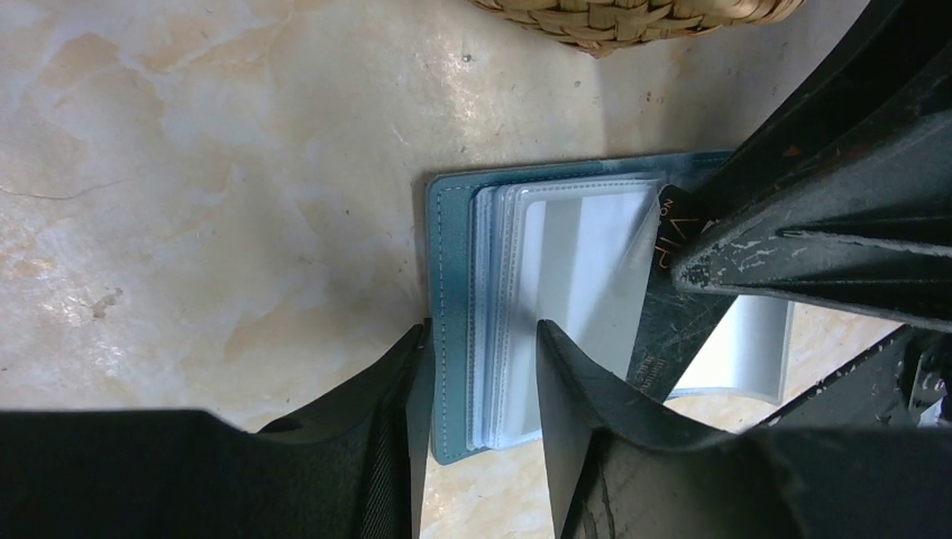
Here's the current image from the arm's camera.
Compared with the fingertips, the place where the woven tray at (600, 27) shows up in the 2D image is higher.
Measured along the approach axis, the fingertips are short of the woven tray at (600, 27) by 0.02 m.
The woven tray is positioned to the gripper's right.
